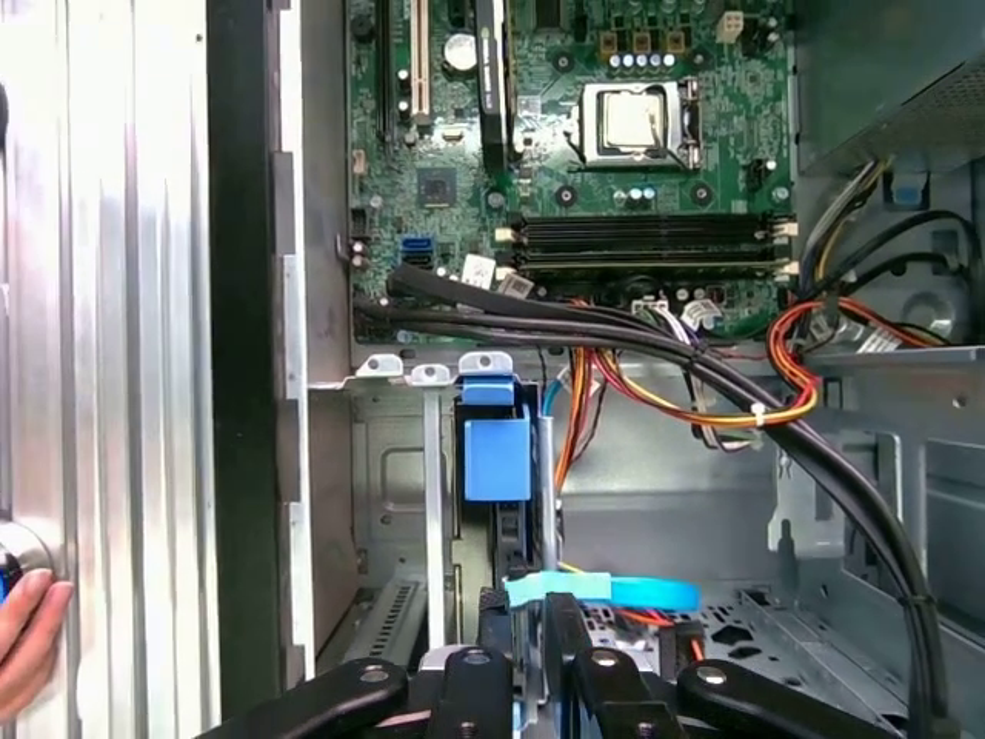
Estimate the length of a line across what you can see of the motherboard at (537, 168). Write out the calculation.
Actual size ≈ 24.4 cm
Opposite edges: (351, 168), (791, 168)
Size in the image = 791 − 351 = 440 px
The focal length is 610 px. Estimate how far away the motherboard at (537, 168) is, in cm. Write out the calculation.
Distance from the camera = focal length × actual size ÷ size in the image = 610 × 24.4 ÷ 440 = 33.8 cm
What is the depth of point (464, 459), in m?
0.198
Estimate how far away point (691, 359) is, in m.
0.274
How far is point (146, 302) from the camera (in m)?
0.356
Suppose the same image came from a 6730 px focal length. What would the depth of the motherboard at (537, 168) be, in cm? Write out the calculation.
Distance from the camera = focal length × actual size ÷ size in the image = 6730 × 24.4 ÷ 440 = 373.2 cm
